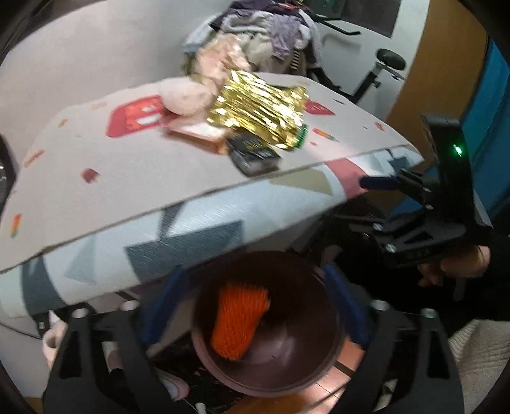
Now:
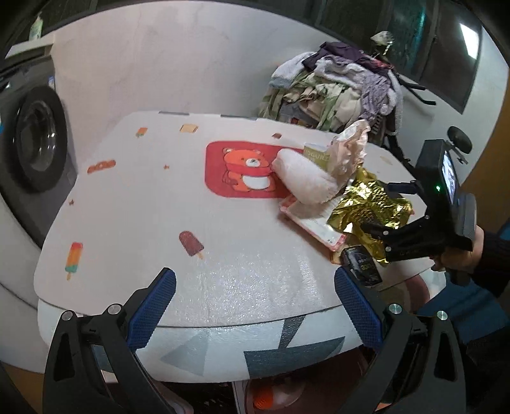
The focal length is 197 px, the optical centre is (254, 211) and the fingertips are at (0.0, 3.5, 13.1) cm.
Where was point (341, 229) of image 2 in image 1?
[223, 124]
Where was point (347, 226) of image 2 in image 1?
[229, 120]
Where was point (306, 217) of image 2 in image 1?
[188, 125]
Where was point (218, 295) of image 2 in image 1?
[106, 205]
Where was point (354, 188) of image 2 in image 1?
[227, 86]
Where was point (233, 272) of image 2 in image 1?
[120, 184]
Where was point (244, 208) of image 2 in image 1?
[135, 138]
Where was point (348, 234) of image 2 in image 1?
[233, 127]
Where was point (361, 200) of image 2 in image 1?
[237, 94]
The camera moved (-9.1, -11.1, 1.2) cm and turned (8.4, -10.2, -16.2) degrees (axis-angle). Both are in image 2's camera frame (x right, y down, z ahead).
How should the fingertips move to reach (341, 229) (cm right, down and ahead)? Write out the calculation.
Match in image 1: (223, 124)
Lens distortion: too large to triangulate
Depth ≈ 26.6 cm
Right of the camera ≈ 12.8 cm
Down from the camera ≈ 2.6 cm
From the fingertips = (right, down, depth) - fingertips = (12.8, 2.6, 26.6) - (0.0, 3.5, 13.1) = (12.8, -0.9, 13.5) cm
Between the fingers? no
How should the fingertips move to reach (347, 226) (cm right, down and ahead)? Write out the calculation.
Match in image 1: (229, 120)
Lens distortion: too large to triangulate
Depth ≈ 26.5 cm
Right of the camera ≈ 13.8 cm
Down from the camera ≈ 2.2 cm
From the fingertips = (right, down, depth) - fingertips = (13.8, 2.2, 26.5) - (0.0, 3.5, 13.1) = (13.8, -1.3, 13.4) cm
Between the fingers? no
